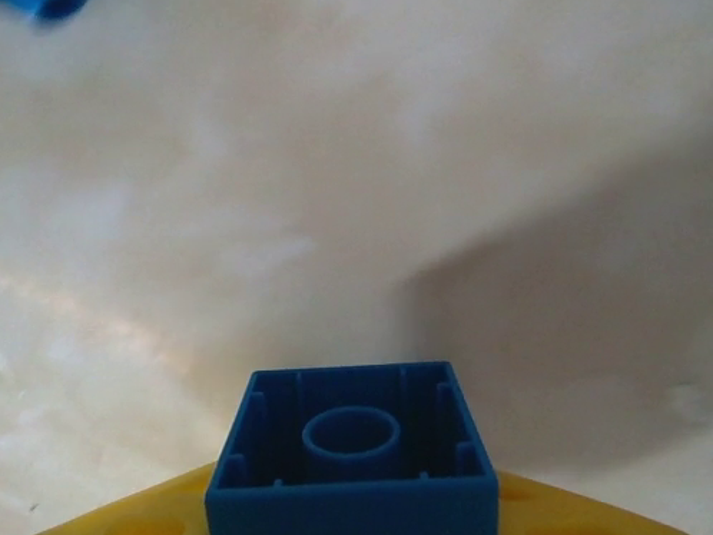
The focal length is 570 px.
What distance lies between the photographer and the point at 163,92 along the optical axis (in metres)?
0.088

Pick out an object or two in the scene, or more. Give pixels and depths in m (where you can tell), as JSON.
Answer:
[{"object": "table", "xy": [106, 87], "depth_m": 0.088}, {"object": "small blue lego", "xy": [352, 481]}]

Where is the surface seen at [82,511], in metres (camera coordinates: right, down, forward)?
(-0.052, 0.046, 0.104)

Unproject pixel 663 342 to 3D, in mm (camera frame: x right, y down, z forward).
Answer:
(54, 13, 99)

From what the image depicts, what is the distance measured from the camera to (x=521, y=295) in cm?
9.7

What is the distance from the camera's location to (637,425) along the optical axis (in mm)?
103

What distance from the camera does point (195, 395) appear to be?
0.326ft

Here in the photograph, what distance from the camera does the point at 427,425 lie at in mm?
91

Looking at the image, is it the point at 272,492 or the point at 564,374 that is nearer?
the point at 272,492

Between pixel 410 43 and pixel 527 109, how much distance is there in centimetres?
2.1

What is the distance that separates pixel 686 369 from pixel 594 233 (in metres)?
0.031

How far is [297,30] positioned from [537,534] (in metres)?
0.078

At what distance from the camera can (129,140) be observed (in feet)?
0.294

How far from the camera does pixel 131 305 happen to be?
9.6cm

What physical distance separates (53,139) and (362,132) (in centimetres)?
4.9

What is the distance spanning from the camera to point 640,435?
103 millimetres

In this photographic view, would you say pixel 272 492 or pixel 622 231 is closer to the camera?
pixel 272 492
